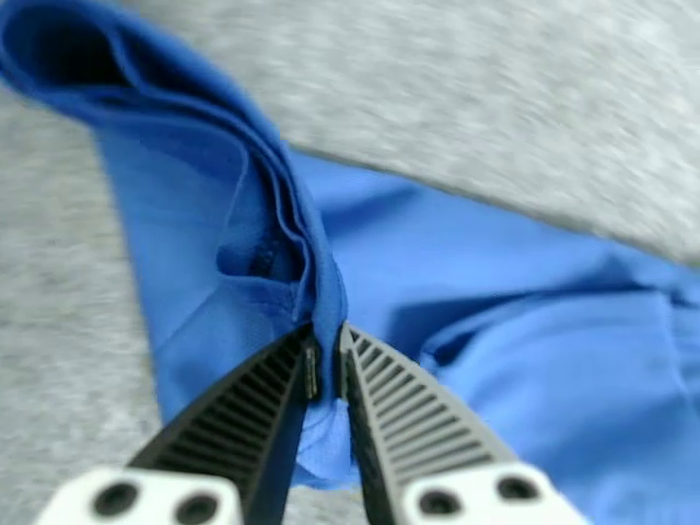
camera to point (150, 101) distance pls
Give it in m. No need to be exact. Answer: 0.16 m.
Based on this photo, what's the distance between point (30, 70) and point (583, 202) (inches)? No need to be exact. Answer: 8 in.
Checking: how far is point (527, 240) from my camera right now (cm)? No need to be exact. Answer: 19 cm.
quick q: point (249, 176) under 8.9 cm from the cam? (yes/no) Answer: No.
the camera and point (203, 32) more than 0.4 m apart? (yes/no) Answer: No.
